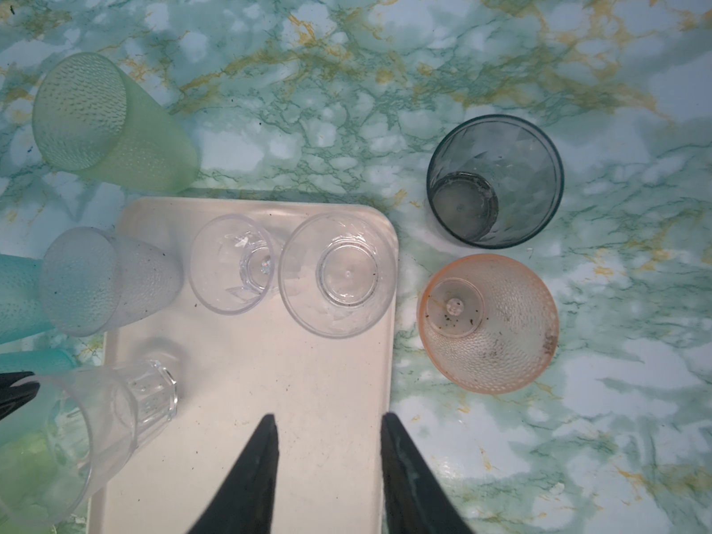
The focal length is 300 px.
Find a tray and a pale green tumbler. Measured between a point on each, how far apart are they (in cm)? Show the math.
Tray: at (248, 366), depth ≈ 27.2 cm
Pale green tumbler: at (106, 134), depth ≈ 19.7 cm
Difference in the image plane ≈ 18.4 cm
Depth difference = 27.2 - 19.7 = 7.5 cm
Straight-line distance = √(difference in the image plane² + depth difference²) = √(18.4² + 7.5²) = 19.9 cm
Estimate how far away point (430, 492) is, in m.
0.064
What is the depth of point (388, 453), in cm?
8.1
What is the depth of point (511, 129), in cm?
18.2
